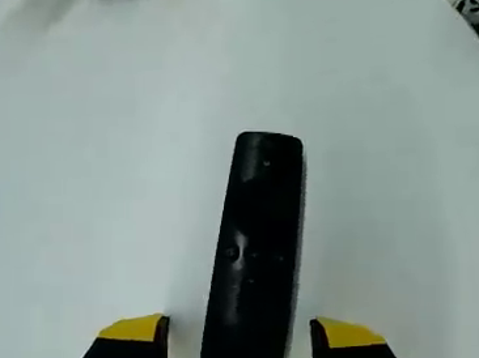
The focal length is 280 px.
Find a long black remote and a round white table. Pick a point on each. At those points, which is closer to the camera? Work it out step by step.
Long black remote: pixel (253, 276), depth ≈ 12.0 cm
Round white table: pixel (47, 171), depth ≈ 15.6 cm
Depths: 12.0 < 15.6
Closer to the camera: long black remote
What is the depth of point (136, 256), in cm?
13.5
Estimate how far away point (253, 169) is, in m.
0.140
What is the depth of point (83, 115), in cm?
17.4
